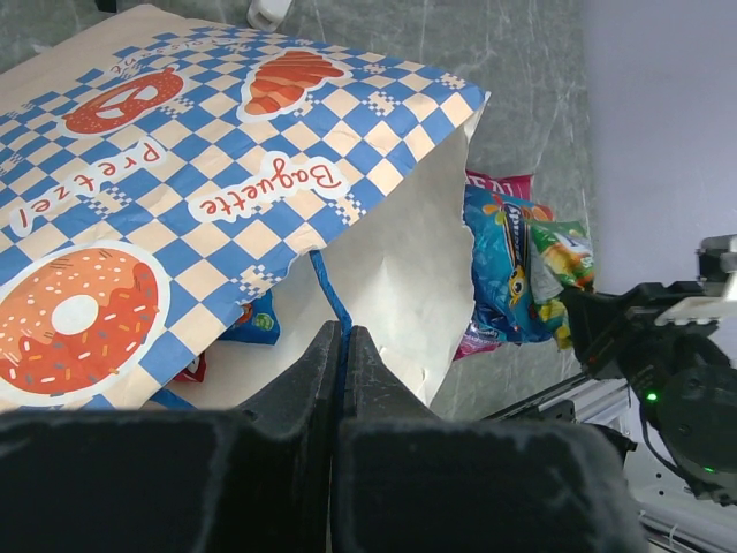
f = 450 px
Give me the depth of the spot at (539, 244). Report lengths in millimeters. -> 442 millimeters
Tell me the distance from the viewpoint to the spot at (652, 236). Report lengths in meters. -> 0.770 meters
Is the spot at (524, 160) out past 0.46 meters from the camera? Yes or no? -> Yes
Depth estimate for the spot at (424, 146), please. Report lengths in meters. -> 0.179 meters
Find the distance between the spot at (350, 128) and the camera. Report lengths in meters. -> 0.175 meters
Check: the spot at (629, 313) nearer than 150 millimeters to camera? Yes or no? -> No
